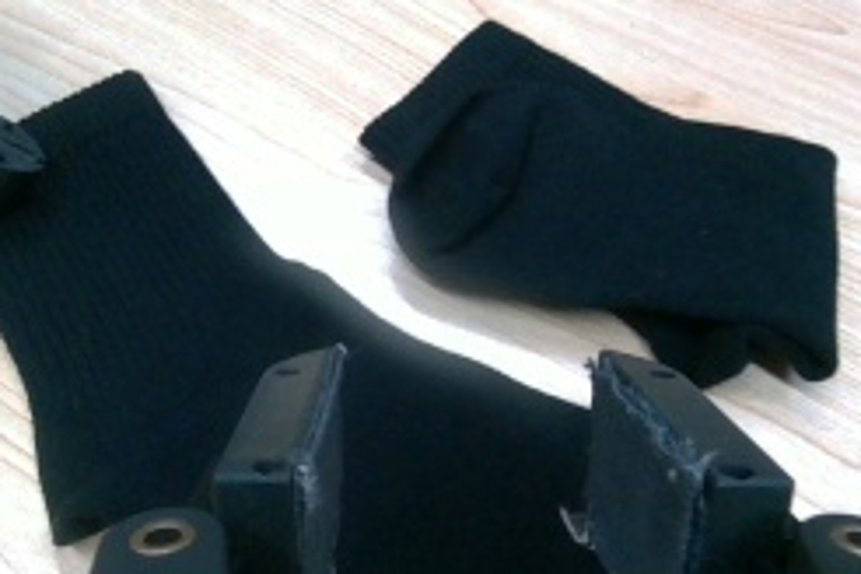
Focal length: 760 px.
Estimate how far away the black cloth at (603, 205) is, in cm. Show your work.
Physical size ≈ 13.5 cm
Endpoints: (376, 120), (834, 293)
Size in the image = sqrt((834 - 376)^2 + (293 - 120)^2) = 490 px
Distance from the camera = focal length * physical size / size in the image = 760 * 13.5 / 490 = 20.9 cm
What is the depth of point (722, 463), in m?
0.07
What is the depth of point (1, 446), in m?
0.19
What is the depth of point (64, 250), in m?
0.21
